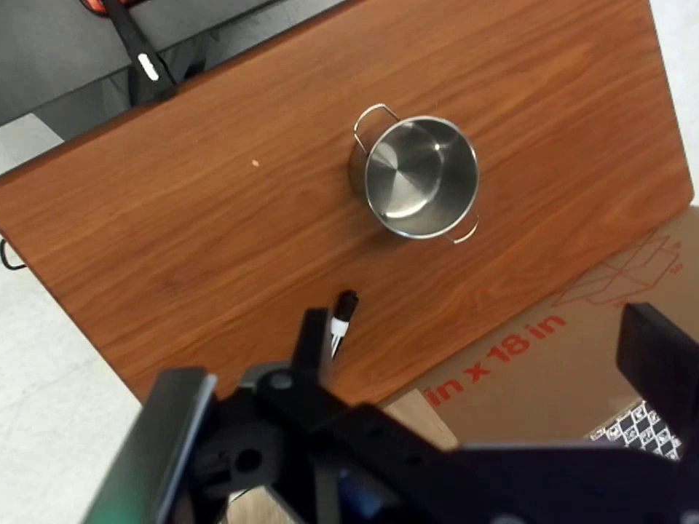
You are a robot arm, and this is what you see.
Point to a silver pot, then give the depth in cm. (421, 179), 46 centimetres
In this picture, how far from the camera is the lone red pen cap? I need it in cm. There isn't a lone red pen cap in this view.
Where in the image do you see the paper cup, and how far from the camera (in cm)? I can't tell, because I don't see any paper cup.
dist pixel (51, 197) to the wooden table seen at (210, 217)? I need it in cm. Approximately 11 centimetres.
